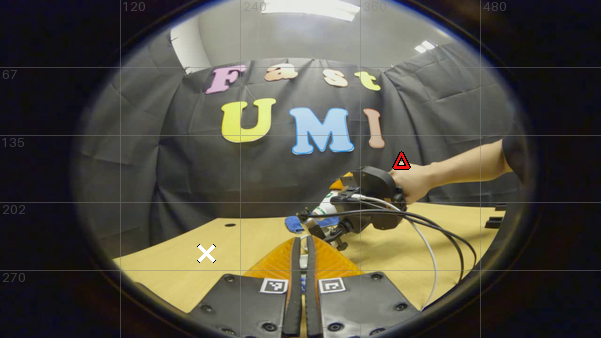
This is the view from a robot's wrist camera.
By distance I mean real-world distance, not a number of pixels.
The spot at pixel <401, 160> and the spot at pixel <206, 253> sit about 118.4 centimetres from each other.
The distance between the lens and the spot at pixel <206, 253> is 31.6 centimetres.
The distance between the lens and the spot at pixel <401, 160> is 89.7 centimetres.
